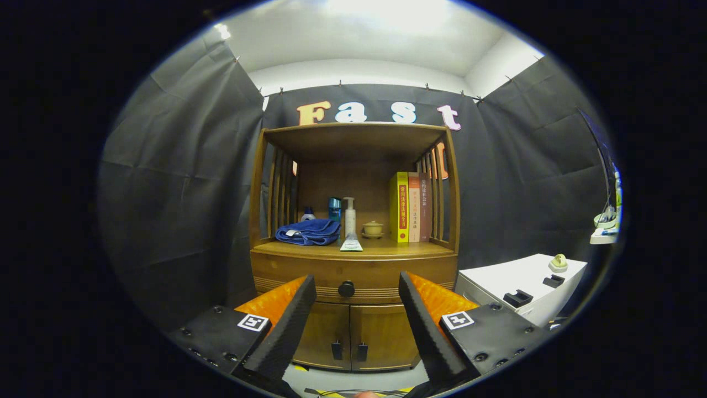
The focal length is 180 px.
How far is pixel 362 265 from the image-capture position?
45.6 cm

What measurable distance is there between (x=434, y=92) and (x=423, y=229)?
1439 mm

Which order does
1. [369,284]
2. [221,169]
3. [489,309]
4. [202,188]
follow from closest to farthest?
[489,309] → [369,284] → [202,188] → [221,169]

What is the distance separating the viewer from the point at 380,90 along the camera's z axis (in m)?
1.217

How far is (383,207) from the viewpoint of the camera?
0.851 meters

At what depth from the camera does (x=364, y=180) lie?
860mm

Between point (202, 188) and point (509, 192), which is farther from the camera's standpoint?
point (509, 192)

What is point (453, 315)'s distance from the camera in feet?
0.221

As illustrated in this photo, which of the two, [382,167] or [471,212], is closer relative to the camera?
[382,167]

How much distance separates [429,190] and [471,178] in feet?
2.300

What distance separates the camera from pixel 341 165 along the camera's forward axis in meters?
0.865

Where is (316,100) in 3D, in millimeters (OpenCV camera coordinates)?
(-349, -1000, 1231)

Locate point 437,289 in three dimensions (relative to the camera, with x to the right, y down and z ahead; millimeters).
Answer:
(57, 69, 108)

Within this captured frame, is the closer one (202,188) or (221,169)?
(202,188)

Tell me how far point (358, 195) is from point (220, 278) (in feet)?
3.107

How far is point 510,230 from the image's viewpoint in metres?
1.029

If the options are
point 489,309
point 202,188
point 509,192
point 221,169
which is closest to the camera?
point 489,309

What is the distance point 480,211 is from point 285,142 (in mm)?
1300

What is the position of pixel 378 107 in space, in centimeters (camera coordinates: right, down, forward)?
(15.2, -87.4, 119.9)

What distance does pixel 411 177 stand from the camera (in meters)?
0.707

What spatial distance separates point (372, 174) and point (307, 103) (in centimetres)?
100.6

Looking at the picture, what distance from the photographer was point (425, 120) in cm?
117.6

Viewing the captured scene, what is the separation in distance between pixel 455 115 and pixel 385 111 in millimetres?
604
